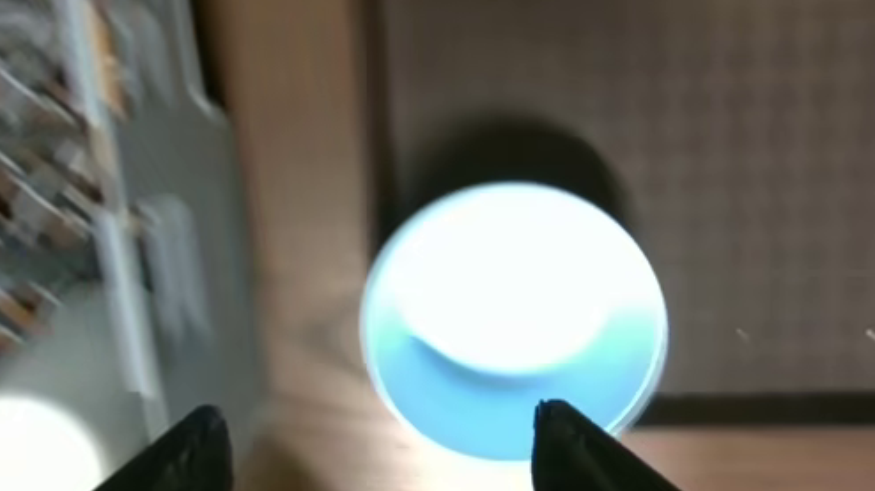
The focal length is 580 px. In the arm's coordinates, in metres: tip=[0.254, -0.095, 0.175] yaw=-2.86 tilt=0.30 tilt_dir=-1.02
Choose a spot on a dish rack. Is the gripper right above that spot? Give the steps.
Dish rack: at (18, 160)
Spot straight below the gripper: (397, 258)
Gap right in the image ≈ -0.186 m
Gap up in the image ≈ 0.035 m
Image right, in the arm's axes = (cos(yaw), sin(yaw)) = (cos(-2.86), sin(-2.86)) = (-0.961, -0.278)
Image up, in the arm's axes = (-sin(yaw), cos(yaw)) = (0.278, -0.961)
Move = gap right × image right + gap up × image up = -0.186 × (-0.961, -0.278) + 0.035 × (0.278, -0.961) = (0.188, 0.018) m
Target = tip + move = (0.254, -0.095) + (0.188, 0.018) = (0.442, -0.077) m
Length of the move = √(0.188² + 0.018²) = 0.189 m
Lined up (within 0.02 m)? 0.189 ≥ 0.02, so no
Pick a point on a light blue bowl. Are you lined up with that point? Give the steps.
Light blue bowl: at (466, 399)
Spot straight below the gripper: (397, 258)
Gap right in the image ≈ 0.032 m
Gap up in the image ≈ -0.073 m
Image right, in the arm's axes = (cos(yaw), sin(yaw)) = (cos(-2.86), sin(-2.86)) = (-0.961, -0.278)
Image up, in the arm's axes = (-sin(yaw), cos(yaw)) = (0.278, -0.961)
Move = gap right × image right + gap up × image up = 0.032 × (-0.961, -0.278) + (-0.073) × (0.278, -0.961) = (-0.051, 0.061) m
Target = tip + move = (0.254, -0.095) + (-0.051, 0.061) = (0.203, -0.034) m
Length of the move = √((-0.051)² + 0.061²) = 0.080 m
Lined up (within 0.02 m)? 0.080 ≥ 0.02, so no
